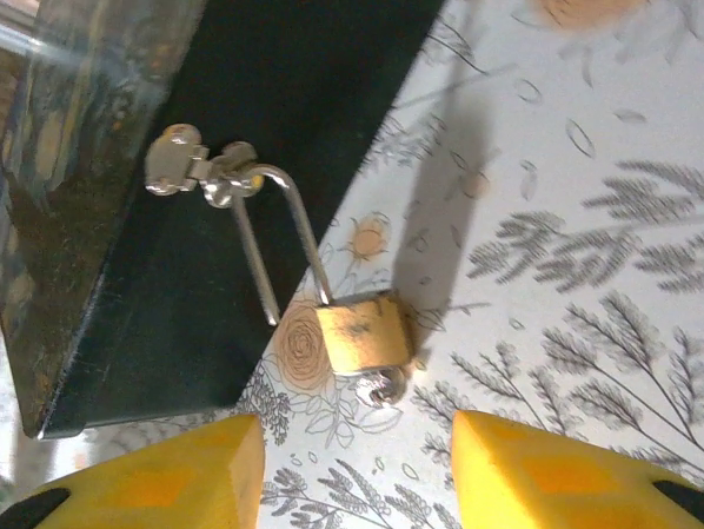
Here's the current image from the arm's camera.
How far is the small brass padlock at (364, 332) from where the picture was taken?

Roughly 15.8 cm.

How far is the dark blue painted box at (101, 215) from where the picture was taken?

Roughly 14.8 cm.

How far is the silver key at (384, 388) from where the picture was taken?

Roughly 16.7 cm.

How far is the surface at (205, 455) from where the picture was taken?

Roughly 7.3 cm.

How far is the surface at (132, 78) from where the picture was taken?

Roughly 14.4 cm.

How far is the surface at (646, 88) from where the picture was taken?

Roughly 12.6 cm.

